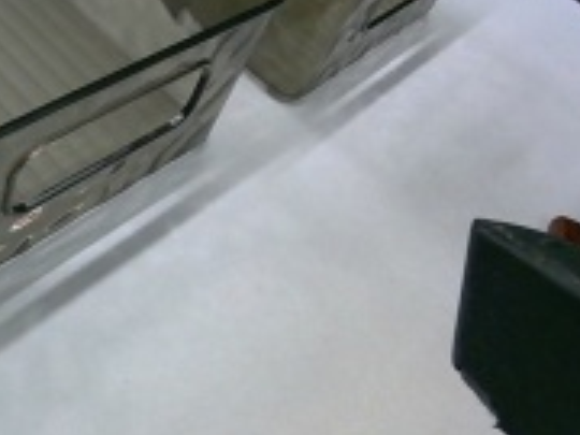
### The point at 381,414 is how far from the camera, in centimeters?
roughly 25.4 cm

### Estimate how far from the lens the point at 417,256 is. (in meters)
roughly 0.308 m

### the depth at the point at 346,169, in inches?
roughly 12.7 in

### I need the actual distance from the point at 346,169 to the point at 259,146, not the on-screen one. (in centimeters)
roughly 4.1 cm

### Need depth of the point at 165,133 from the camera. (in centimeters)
roughly 24.5 cm

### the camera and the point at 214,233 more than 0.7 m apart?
no

